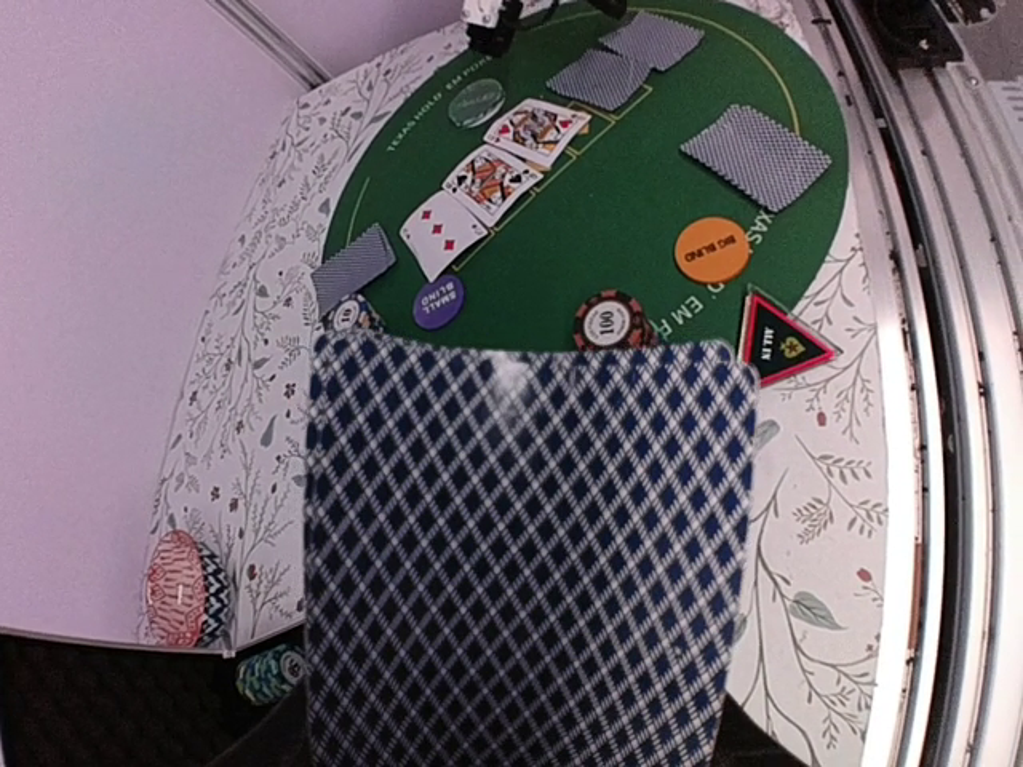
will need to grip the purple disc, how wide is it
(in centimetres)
4.6 cm

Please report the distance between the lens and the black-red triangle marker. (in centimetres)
28.4 cm

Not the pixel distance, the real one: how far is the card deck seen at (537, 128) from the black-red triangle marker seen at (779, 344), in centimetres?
27.8 cm

